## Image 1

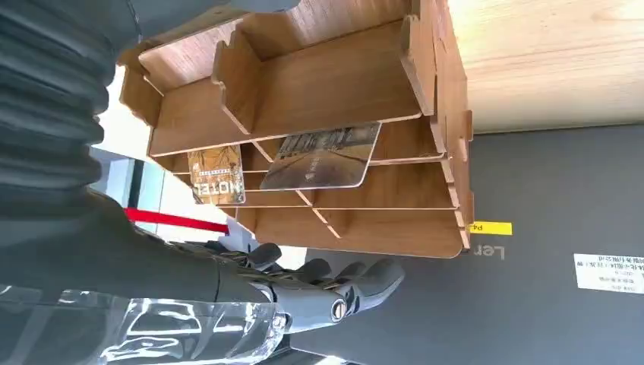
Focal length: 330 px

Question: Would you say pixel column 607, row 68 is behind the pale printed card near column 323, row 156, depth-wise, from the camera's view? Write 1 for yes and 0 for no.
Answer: 1

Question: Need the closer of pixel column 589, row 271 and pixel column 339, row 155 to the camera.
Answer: Pixel column 339, row 155.

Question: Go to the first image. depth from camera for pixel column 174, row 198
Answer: 344.4 cm.

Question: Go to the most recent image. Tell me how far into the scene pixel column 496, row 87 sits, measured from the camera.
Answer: 27.3 cm.

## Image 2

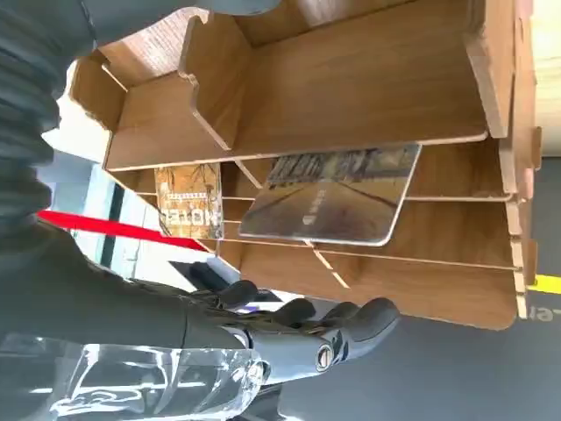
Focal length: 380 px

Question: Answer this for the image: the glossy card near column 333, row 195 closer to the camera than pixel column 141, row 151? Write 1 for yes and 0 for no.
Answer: 1

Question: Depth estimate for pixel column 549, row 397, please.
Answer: 24.0 cm.

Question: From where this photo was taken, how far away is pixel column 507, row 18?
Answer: 9.9 cm.

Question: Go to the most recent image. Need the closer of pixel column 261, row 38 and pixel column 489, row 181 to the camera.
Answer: Pixel column 489, row 181.

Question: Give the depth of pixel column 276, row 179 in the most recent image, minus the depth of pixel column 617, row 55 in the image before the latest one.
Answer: -8.2 cm.

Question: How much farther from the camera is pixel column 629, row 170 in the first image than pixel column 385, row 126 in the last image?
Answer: 17.6 cm.

